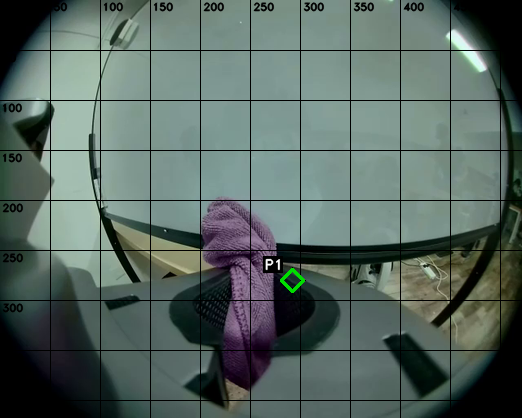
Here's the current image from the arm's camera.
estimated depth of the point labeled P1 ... 8.2 centimetres
